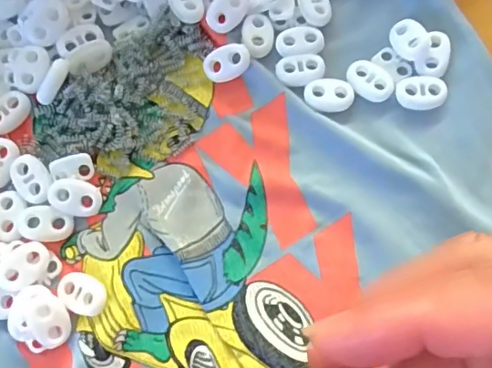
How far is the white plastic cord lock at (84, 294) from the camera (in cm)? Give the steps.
Edges: (56, 293), (106, 293)
Physical size ≈ 2.0 cm
Size in pixels = 106 - 56 = 50 px
Focal length ≈ 520 px
Distance from the camera = focal length * physical size / size in pixels = 520 * 2.0 / 50 = 20.8 cm
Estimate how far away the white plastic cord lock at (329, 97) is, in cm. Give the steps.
Edges: (303, 95), (354, 95)
Physical size ≈ 2.3 cm
Size in pixels = 354 - 303 = 51 px
Distance from the camera = focal length * physical size / size in pixels = 520 * 2.3 / 51 = 23.5 cm
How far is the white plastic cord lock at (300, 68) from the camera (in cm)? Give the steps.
Edges: (275, 74), (325, 67)
Physical size ≈ 2.3 cm
Size in pixels = sqrt((325 - 275)^2 + (74 - 67)^2) = 50 px
Distance from the camera = focal length * physical size / size in pixels = 520 * 2.3 / 50 = 23.9 cm
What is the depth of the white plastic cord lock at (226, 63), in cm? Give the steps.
Edges: (203, 62), (250, 62)
Physical size ≈ 2.2 cm
Size in pixels = 250 - 203 = 47 px
Distance from the camera = focal length * physical size / size in pixels = 520 * 2.2 / 47 = 24.3 cm
